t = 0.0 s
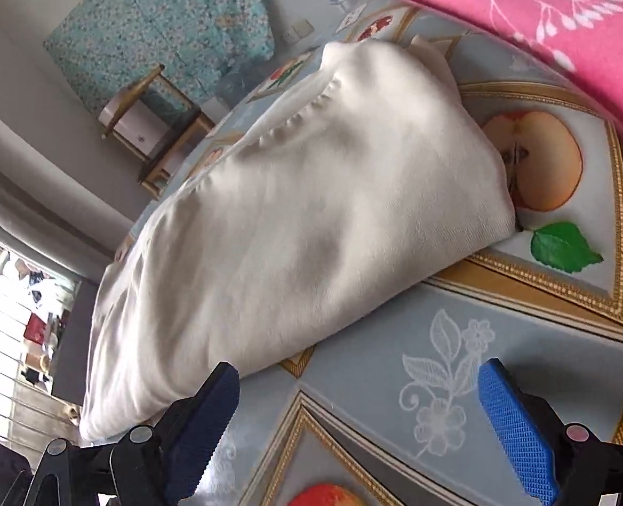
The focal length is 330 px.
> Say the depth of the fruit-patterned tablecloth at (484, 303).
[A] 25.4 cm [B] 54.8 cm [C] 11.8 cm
C
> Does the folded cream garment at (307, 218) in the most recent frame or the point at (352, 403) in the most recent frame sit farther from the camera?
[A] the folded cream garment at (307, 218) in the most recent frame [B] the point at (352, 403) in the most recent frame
A
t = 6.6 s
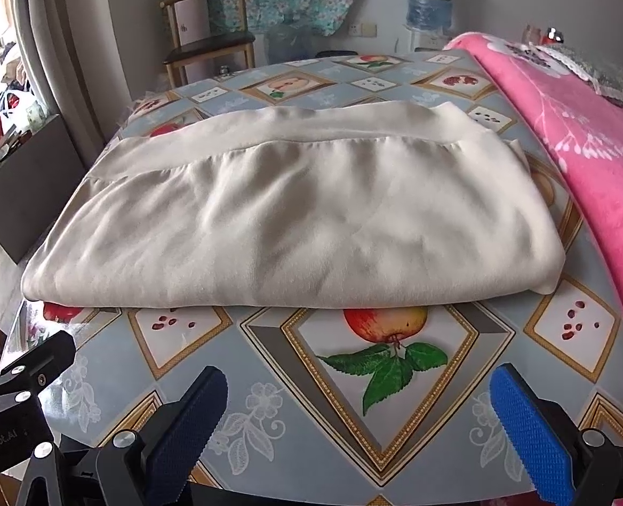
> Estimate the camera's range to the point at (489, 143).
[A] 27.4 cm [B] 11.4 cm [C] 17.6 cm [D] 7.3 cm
A
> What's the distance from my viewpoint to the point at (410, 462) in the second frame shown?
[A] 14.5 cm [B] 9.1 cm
A
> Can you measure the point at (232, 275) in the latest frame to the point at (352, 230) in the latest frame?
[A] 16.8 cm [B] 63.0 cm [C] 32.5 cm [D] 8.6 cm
D
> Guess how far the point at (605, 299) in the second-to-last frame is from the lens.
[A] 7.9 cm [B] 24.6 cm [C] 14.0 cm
A
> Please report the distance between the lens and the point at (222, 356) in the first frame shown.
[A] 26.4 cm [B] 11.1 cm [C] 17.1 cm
C
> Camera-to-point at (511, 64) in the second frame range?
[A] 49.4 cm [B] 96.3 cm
A
